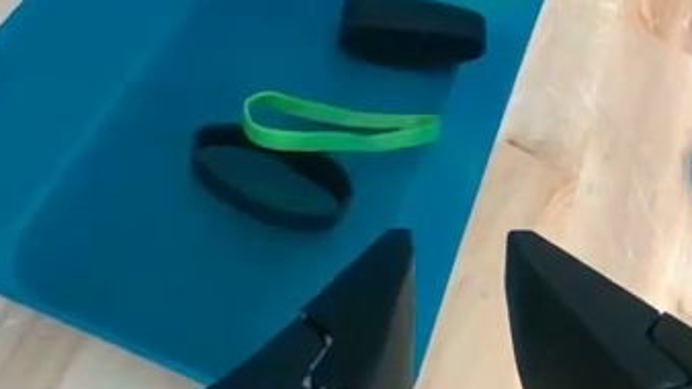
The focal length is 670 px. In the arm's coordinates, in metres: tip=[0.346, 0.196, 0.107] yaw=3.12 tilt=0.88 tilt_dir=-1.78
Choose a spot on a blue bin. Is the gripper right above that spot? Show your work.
Blue bin: at (35, 193)
Where the gripper would land: (363, 387)
Offset right in the picture ~ -0.106 m
Offset up in the picture ~ 0.052 m
Picture right, in the arm's axes = (cos(yaw), sin(yaw)) = (cos(3.12), sin(3.12)) = (-1.000, 0.022)
Picture up, in the arm's axes = (-sin(yaw), cos(yaw)) = (-0.022, -1.000)
Move = offset right * picture right + offset up * picture up = -0.106 * (-1.000, 0.022) + 0.052 * (-0.022, -1.000) = (0.105, -0.054) m
Target = tip + move = (0.346, 0.196) + (0.105, -0.054) = (0.451, 0.142) m
Length of the move = sqrt(0.105**2 + (-0.054)**2) = 0.118 m
Lined up (within 0.02 m)? 0.118 >= 0.02, so no
